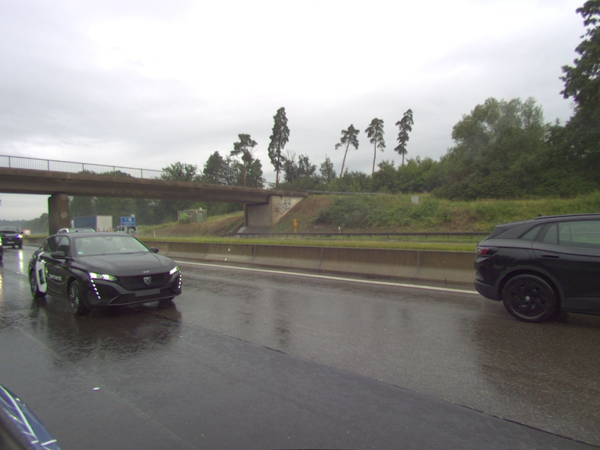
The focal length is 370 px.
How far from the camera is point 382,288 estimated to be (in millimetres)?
10816

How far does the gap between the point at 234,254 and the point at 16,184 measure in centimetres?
2760

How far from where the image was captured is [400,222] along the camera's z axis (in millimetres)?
39729

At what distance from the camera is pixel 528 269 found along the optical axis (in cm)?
549

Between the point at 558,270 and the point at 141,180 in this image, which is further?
the point at 141,180

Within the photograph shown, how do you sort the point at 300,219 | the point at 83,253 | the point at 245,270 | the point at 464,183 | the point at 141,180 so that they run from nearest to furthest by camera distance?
the point at 83,253
the point at 245,270
the point at 141,180
the point at 464,183
the point at 300,219

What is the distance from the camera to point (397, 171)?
7031 centimetres

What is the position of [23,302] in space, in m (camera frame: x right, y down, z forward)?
(-6.16, 1.69, 8.62)

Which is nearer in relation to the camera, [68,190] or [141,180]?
[68,190]

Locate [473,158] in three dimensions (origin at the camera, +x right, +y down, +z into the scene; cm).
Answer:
(2201, -820, 4653)

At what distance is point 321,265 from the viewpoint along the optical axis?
1250cm

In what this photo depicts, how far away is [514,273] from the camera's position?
566 centimetres

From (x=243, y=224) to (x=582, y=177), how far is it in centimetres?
4191

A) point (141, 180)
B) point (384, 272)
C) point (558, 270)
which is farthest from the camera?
point (141, 180)

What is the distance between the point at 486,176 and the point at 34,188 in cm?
4554

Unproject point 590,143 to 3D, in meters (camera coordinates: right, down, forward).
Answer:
(33.20, -8.99, 41.35)

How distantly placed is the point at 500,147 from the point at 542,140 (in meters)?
5.35

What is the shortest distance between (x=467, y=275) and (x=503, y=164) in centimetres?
4269

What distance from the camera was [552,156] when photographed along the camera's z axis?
43390 millimetres

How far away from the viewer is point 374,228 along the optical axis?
41.5 metres

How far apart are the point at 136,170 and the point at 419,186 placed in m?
51.8

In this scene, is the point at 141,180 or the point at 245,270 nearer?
the point at 245,270

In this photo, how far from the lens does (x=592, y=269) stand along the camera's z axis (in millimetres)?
4902
